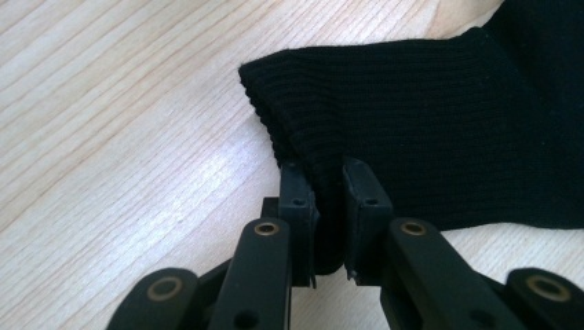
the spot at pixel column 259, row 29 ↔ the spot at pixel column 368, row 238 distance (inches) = 3.9
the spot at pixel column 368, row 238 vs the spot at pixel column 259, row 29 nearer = spot at pixel column 368, row 238
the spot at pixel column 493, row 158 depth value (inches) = 4.0
